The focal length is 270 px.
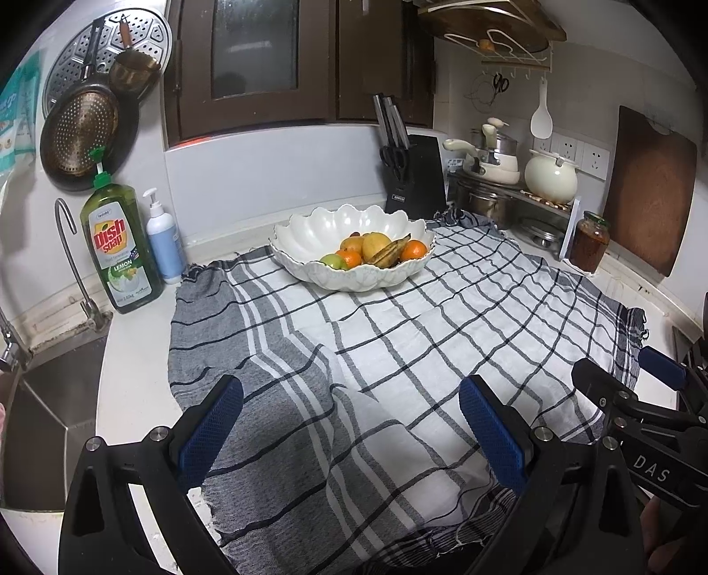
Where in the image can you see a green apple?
[334, 261]

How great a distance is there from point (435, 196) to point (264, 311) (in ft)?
1.694

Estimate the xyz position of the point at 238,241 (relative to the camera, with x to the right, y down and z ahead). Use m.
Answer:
(-0.242, -0.128, 0.544)

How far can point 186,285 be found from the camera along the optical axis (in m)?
0.425

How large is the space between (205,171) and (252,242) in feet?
0.631

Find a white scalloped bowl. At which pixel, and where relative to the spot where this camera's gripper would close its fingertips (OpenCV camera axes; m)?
[310, 239], offset (-0.080, -0.157, 0.401)

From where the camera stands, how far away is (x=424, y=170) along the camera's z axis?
0.579 meters

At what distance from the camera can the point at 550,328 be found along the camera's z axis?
34.3 cm

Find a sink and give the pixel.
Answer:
(40, 420)

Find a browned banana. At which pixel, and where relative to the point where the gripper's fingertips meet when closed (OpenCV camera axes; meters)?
(390, 254), offset (0.059, -0.103, 0.272)

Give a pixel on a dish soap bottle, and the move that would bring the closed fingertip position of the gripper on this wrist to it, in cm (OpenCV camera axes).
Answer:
(120, 248), offset (-37.6, -12.0, 19.0)

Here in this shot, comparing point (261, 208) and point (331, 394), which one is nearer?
point (331, 394)

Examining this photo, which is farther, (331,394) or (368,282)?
(368,282)

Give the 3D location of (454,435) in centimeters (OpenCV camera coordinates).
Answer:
(10.0, 13.0, 22.6)

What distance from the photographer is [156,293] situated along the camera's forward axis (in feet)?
1.344

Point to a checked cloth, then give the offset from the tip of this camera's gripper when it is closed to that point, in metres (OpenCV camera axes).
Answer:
[398,345], offset (0.060, 0.021, 0.199)

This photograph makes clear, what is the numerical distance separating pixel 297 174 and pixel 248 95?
22.2cm

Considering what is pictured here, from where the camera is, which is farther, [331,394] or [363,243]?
[363,243]

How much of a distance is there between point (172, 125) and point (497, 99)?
865 mm

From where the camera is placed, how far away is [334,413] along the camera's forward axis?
0.792ft

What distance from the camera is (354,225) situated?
56.1 cm

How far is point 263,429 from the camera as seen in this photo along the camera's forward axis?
232 mm

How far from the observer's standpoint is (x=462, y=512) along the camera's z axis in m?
0.164
